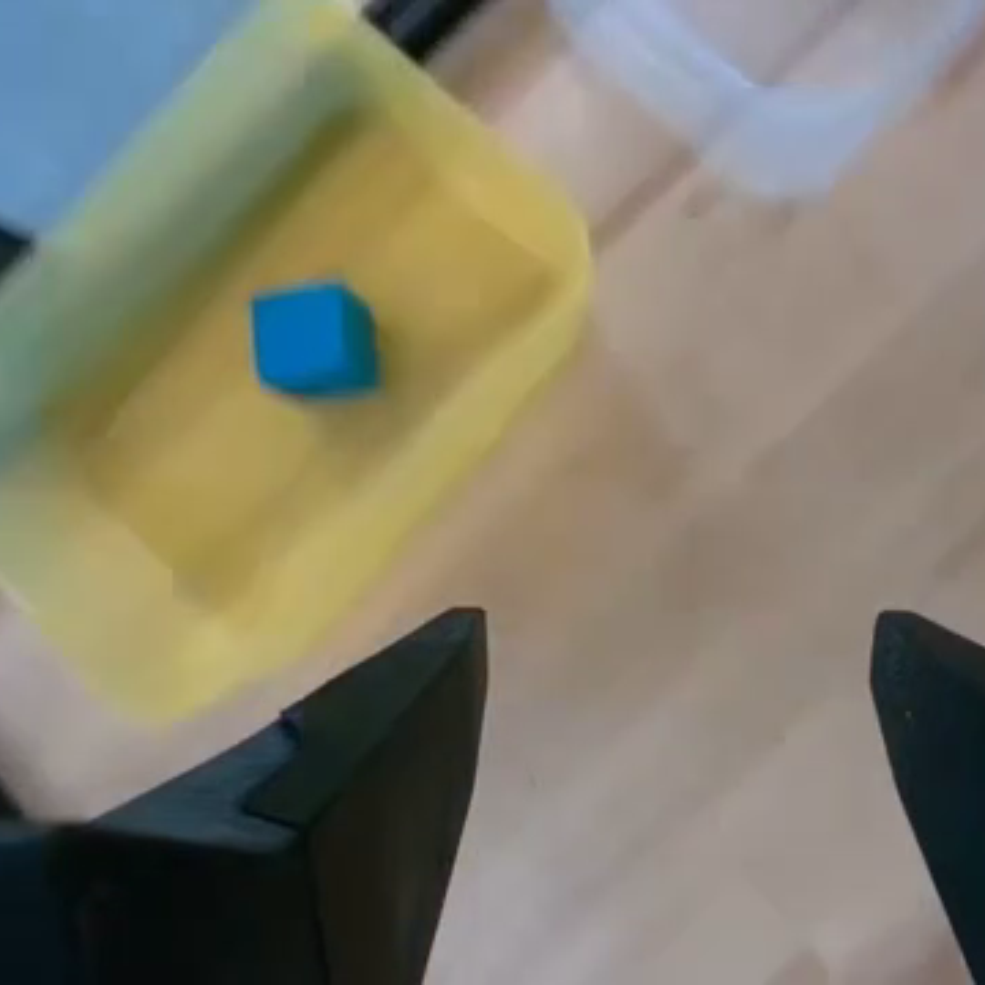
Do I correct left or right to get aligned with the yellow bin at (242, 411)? left
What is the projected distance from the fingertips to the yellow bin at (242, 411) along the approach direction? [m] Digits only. 0.203
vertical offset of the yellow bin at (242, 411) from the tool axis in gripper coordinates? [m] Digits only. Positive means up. -0.021
